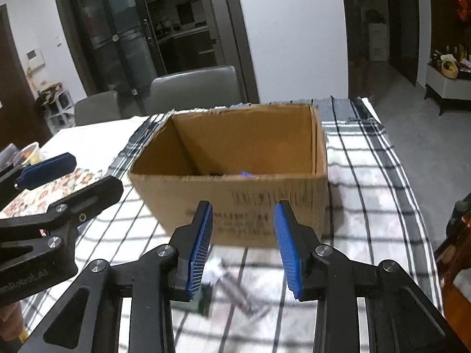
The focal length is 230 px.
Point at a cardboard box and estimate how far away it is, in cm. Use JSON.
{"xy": [195, 158], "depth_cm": 41.4}
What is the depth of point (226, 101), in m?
0.747
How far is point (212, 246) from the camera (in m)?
0.325
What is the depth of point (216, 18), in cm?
142.8
